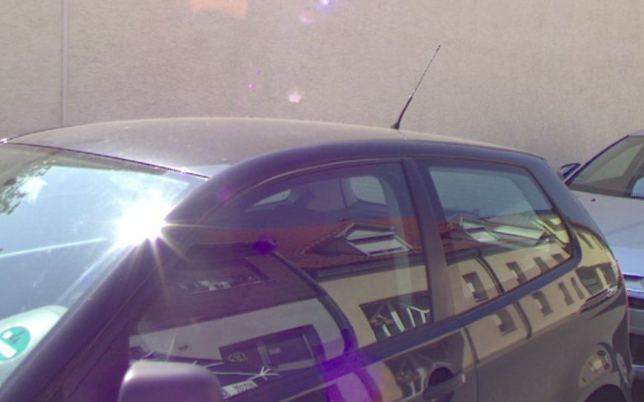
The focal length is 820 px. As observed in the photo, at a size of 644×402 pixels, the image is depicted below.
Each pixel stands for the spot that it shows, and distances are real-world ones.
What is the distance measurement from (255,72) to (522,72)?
3.33 m

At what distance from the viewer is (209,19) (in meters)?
5.06

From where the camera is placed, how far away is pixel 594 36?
8.76 meters

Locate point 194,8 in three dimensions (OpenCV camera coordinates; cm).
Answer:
(-80, -115, 496)

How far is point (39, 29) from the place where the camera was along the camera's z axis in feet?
13.8

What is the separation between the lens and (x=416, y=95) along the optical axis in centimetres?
666

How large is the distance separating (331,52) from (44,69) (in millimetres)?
2299

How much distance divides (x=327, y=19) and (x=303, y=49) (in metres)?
0.33

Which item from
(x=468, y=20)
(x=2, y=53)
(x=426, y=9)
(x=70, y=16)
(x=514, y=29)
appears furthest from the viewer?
(x=514, y=29)

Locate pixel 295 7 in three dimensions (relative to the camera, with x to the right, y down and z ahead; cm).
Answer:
(-19, -128, 559)

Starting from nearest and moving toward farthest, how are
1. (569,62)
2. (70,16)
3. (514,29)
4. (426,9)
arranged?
(70,16)
(426,9)
(514,29)
(569,62)

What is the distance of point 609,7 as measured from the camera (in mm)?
8965

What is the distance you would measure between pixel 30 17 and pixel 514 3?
15.8 feet

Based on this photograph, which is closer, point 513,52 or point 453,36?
point 453,36

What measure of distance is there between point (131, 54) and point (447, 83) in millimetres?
3143

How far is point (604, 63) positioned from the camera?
895 centimetres

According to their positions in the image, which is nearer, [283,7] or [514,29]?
[283,7]

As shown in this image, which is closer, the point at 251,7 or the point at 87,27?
the point at 87,27

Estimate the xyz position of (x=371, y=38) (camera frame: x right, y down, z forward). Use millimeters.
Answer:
(369, -1190, 6221)

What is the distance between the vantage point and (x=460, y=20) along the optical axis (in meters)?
7.00

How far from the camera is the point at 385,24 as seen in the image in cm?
630

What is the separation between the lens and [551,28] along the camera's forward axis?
810 centimetres

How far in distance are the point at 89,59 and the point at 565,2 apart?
5435mm
